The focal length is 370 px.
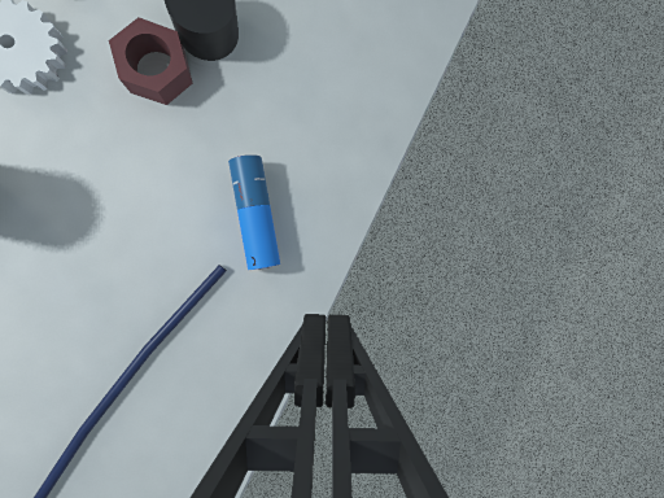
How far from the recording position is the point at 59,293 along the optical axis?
225 mm

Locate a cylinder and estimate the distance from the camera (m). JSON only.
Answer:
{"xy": [205, 26], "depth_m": 0.212}

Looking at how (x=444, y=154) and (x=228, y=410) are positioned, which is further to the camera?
(x=444, y=154)

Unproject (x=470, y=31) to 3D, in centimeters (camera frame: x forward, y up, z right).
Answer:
(98.3, 57.8, 36.7)

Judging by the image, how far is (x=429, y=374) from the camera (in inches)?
37.52

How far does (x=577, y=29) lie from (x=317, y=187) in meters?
1.207

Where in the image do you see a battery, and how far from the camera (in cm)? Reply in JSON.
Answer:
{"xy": [254, 212], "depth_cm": 22.6}

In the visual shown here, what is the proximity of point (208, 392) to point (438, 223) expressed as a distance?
82.1 centimetres

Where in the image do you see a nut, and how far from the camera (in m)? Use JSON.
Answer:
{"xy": [143, 44], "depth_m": 0.225}

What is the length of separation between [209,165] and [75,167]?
7.9cm

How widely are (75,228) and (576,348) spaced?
3.940 ft

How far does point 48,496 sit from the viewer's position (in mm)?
223

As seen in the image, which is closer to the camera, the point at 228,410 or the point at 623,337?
the point at 228,410

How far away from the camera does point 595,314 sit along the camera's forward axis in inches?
41.19

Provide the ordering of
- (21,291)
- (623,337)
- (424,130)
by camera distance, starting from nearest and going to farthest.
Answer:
(21,291)
(424,130)
(623,337)

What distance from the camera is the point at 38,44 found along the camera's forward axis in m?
0.214

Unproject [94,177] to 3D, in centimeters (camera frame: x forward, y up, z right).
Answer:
(22.9, 4.5, -14.7)

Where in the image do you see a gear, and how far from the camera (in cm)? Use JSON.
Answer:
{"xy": [27, 48], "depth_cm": 21.3}

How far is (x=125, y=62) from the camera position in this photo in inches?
8.42

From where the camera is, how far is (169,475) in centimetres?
23.5

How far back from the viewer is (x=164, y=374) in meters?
0.235
